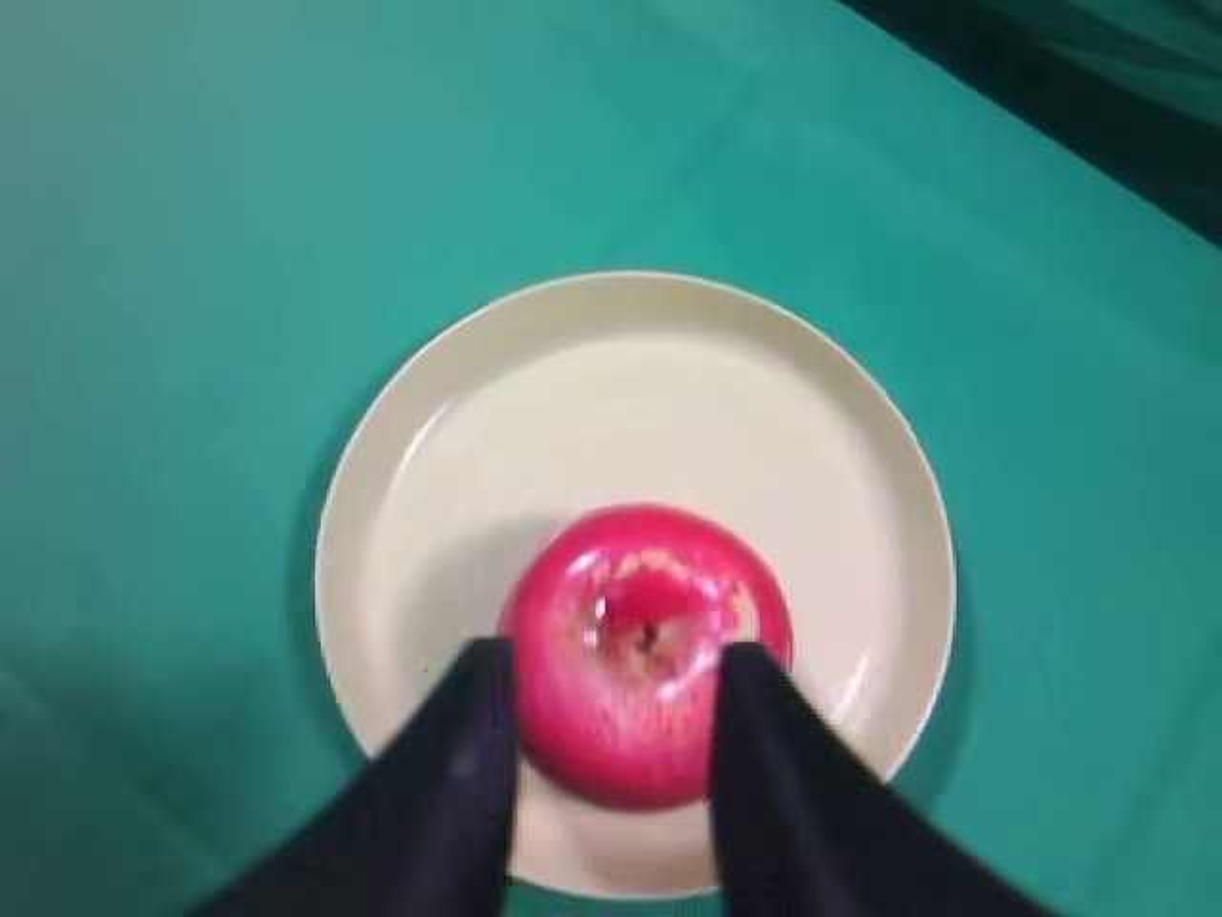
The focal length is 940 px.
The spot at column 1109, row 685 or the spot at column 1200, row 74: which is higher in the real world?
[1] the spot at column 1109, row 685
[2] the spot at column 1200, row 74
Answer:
2
